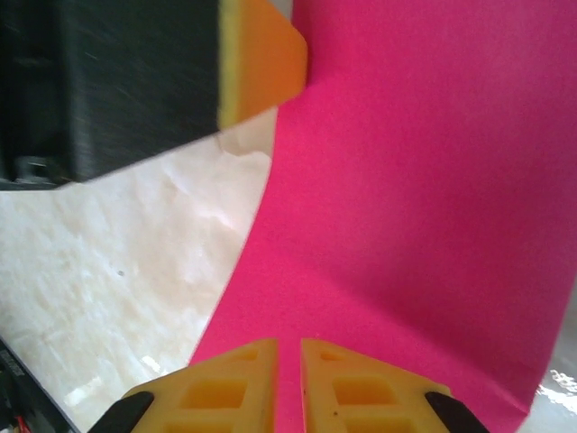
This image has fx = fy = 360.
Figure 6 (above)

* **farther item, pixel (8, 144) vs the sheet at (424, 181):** The sheet at (424, 181)
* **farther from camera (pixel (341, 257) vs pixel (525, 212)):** Pixel (341, 257)
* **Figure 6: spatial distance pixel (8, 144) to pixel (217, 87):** 4.2 cm
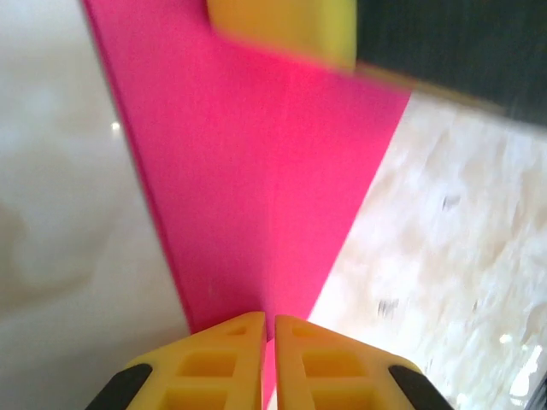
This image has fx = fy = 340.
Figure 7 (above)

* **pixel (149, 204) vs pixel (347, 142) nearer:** Pixel (149, 204)
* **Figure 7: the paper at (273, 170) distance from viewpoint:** 8.9 cm
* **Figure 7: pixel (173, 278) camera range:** 7.9 cm
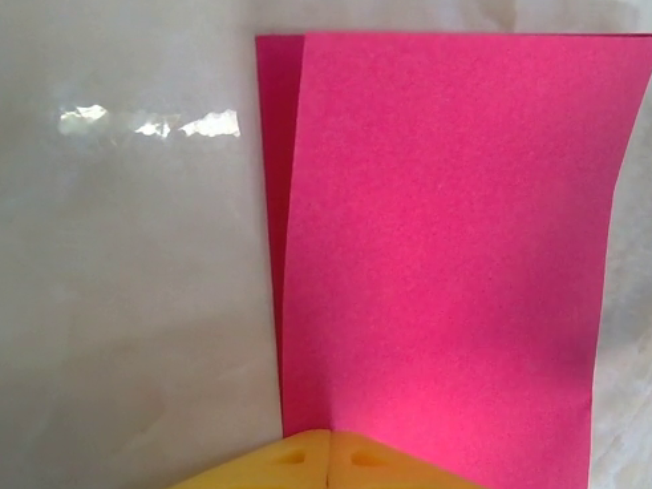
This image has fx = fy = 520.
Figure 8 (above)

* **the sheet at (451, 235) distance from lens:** 9.3 cm
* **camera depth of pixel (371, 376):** 9.1 cm
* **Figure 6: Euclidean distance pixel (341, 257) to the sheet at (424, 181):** 3.6 cm
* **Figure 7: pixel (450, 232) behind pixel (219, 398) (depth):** 8.9 cm
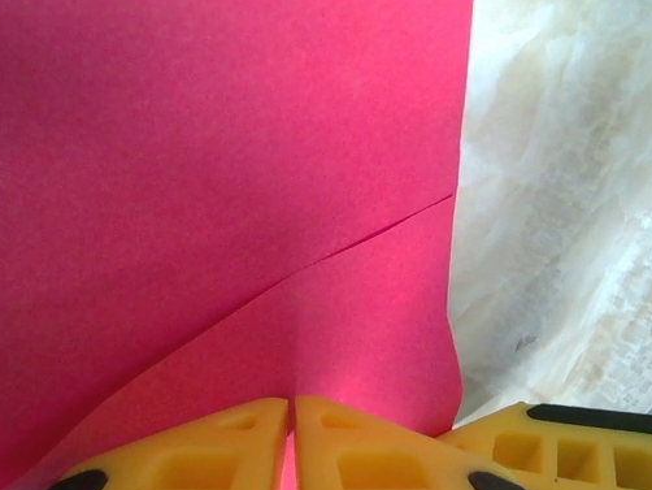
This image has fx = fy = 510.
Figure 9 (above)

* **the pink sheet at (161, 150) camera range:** 5.7 cm
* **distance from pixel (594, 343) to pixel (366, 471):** 19.7 cm
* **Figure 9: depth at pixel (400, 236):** 9.7 cm
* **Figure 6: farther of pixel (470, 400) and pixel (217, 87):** Pixel (470, 400)
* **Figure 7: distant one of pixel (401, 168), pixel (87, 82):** Pixel (401, 168)
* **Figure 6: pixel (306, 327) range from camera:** 13.0 cm
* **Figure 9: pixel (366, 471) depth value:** 7.4 cm
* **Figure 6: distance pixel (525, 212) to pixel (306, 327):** 8.0 cm
